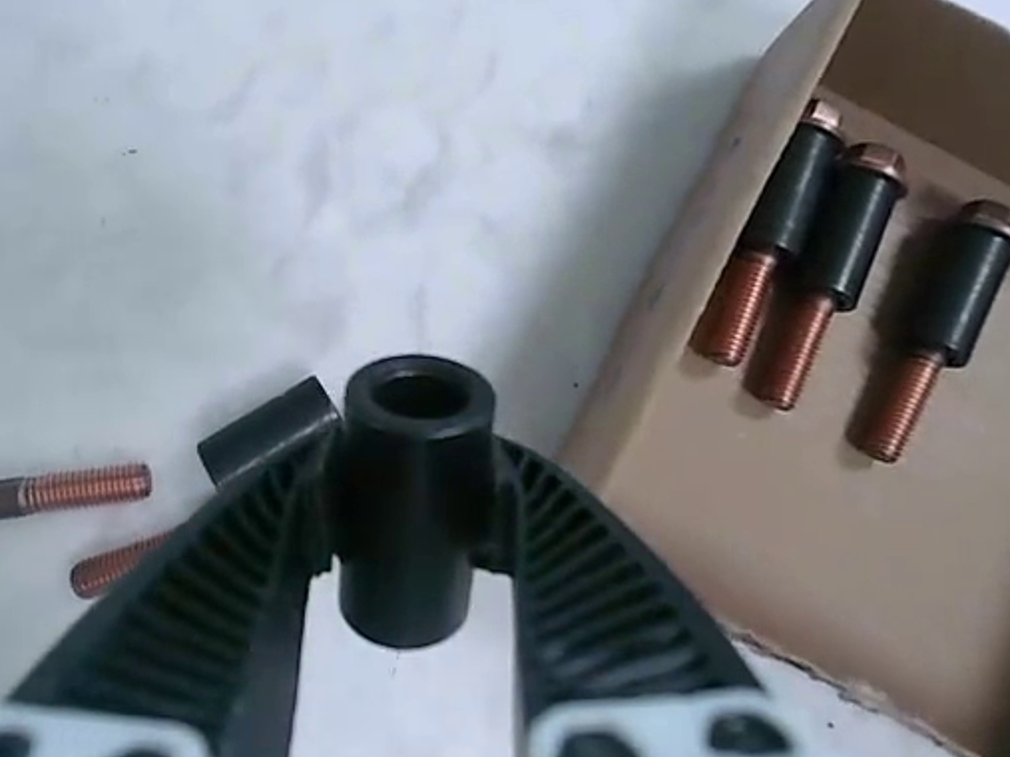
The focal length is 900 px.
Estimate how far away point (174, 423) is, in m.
0.233
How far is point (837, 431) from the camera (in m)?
0.244
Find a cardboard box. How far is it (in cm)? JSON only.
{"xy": [901, 576], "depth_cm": 23.9}
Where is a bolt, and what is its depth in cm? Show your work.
Location: (981, 242)
Opposite edges: (877, 460), (998, 204)
Span in the image = √((998 - 877)² + (460 - 204)²) = 283 px
True span ≈ 7.7 cm
Distance from the camera = focal length × true span / span in the image = 900 × 7.7 / 283 = 24.5 cm
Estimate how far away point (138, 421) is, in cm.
23.3
